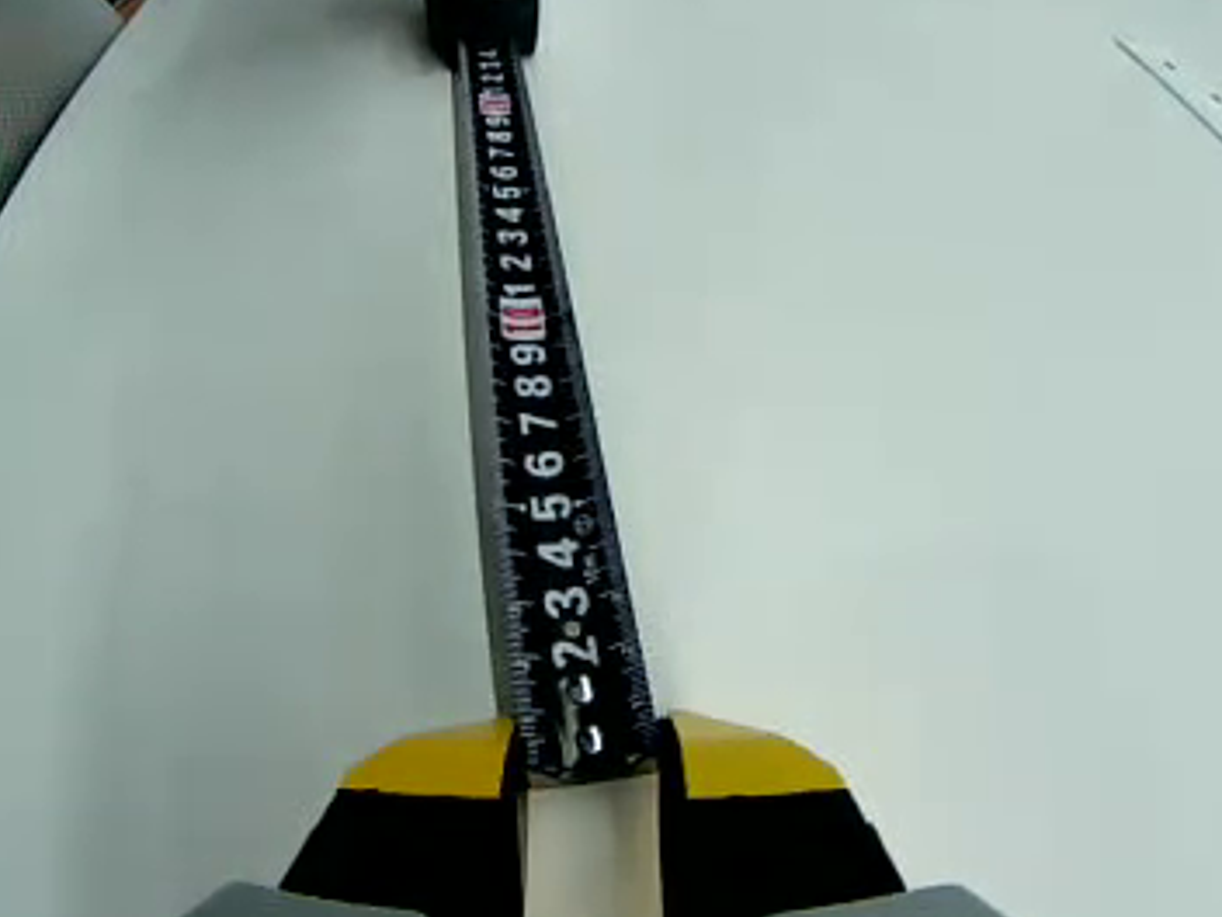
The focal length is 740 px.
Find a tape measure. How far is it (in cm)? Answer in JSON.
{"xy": [564, 620], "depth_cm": 12.2}
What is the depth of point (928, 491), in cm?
15.3
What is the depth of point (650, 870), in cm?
10.8
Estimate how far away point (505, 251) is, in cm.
18.7
